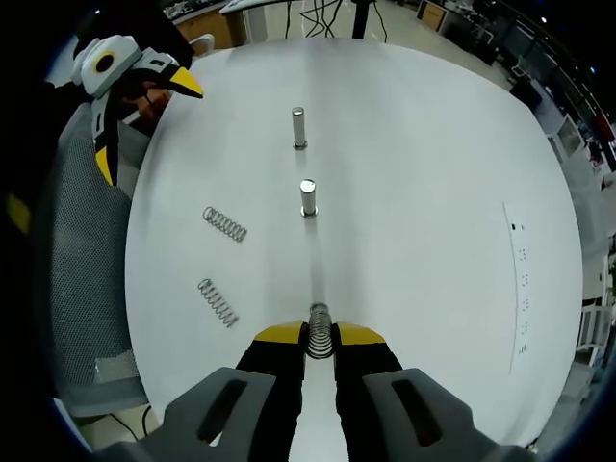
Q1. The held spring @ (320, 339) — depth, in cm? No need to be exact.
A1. 10

